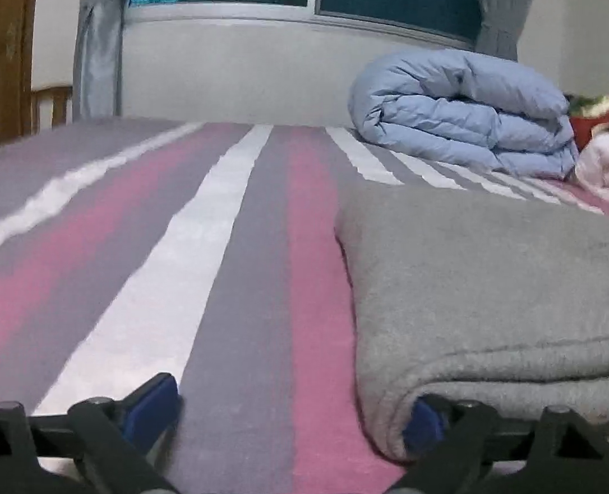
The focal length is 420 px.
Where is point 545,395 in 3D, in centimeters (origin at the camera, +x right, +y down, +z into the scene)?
(8.6, 5.0, 12.3)

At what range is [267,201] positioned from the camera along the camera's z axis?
43.4 cm

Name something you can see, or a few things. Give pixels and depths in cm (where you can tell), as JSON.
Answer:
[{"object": "grey pants", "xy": [516, 295]}, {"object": "rolled light-blue duvet", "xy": [460, 115], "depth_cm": 85.4}, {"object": "striped bed", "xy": [125, 250], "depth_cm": 30.2}]

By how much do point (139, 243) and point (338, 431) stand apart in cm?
23.0

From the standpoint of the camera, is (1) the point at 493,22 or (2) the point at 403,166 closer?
(2) the point at 403,166

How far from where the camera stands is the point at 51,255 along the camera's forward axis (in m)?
0.281

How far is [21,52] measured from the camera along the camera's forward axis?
1.382m

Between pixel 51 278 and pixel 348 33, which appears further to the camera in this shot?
pixel 348 33

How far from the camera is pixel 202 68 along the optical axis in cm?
157.8

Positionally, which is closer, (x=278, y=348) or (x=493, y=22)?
(x=278, y=348)

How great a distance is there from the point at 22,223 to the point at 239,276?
9.60 inches

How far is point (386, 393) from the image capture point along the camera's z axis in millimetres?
130

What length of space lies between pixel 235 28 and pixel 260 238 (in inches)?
59.79

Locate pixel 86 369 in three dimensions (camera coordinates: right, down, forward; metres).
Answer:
(-0.100, 0.056, 0.169)

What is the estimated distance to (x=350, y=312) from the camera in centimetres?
24.0

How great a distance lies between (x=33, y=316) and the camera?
0.672ft

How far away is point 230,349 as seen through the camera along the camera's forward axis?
0.197m

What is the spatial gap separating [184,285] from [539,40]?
2.112 m
